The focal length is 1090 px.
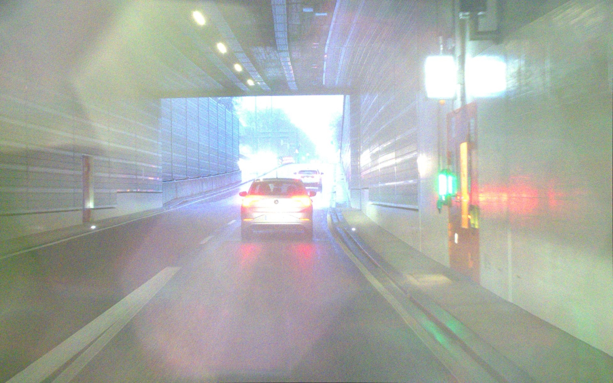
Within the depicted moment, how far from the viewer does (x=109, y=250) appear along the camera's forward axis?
21027 millimetres

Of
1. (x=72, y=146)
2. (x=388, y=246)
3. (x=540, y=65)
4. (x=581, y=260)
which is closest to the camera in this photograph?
(x=581, y=260)

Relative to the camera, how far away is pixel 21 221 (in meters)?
24.3

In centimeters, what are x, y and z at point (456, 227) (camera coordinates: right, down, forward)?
(237, 62, 1708)

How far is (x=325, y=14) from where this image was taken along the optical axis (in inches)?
926

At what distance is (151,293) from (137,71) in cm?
2384

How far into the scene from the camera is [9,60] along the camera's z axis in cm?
2355

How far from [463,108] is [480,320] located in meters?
5.88

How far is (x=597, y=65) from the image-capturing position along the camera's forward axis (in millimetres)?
9105

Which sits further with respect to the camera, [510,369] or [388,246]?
[388,246]

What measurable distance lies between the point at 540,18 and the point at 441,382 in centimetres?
477

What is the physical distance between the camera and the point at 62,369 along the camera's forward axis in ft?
28.0

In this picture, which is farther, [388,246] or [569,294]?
[388,246]

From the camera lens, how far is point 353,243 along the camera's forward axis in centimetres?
2342

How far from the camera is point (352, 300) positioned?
12.9 metres

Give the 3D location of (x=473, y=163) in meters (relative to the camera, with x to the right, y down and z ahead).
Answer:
(2.42, -0.34, 15.64)

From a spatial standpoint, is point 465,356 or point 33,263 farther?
point 33,263

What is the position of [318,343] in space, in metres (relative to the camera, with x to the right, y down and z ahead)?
(0.13, 1.38, 9.74)

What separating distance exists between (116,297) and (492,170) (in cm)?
499

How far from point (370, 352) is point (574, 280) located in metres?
2.15

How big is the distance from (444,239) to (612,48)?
9.69 meters

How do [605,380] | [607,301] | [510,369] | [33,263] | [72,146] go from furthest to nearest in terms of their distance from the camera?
1. [72,146]
2. [33,263]
3. [607,301]
4. [510,369]
5. [605,380]

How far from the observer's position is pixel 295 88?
152ft
